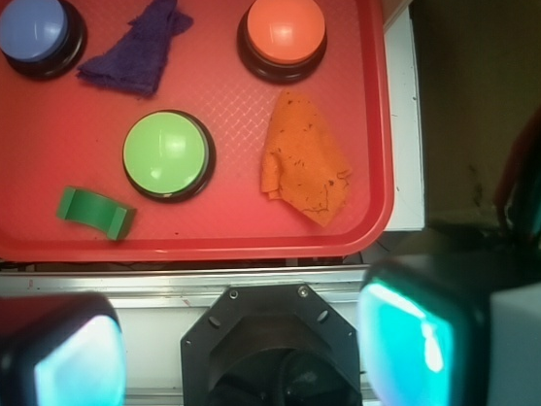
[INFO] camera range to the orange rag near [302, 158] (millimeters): 274
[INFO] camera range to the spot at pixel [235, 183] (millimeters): 303
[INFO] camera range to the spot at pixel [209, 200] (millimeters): 300
